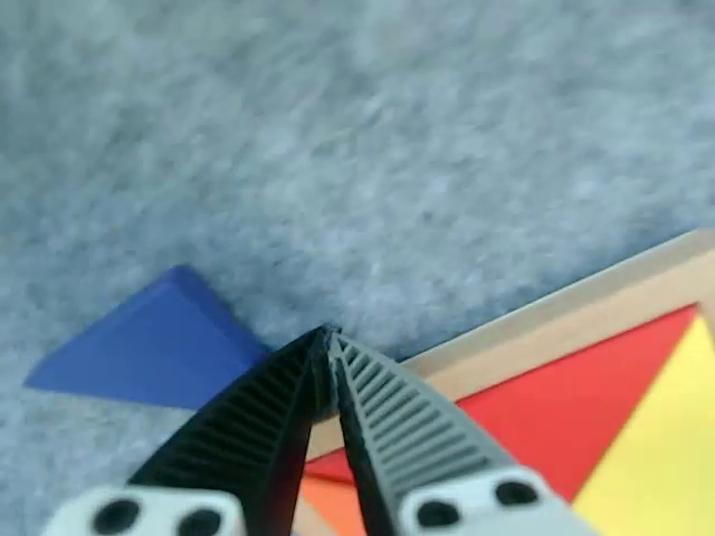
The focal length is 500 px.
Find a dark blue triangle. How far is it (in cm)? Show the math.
Position in the image: (151, 351)
Edge pixels: (110, 313), (176, 406)
Span in pixels = √((176 - 110)² + (406 - 313)²) = 114 px
Real span ≈ 2.8 cm
Depth = focal length × real span / span in pixels = 500 × 2.8 / 114 = 12.3 cm
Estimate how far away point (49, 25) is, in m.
0.084
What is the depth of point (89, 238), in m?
0.103
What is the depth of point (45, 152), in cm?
9.5
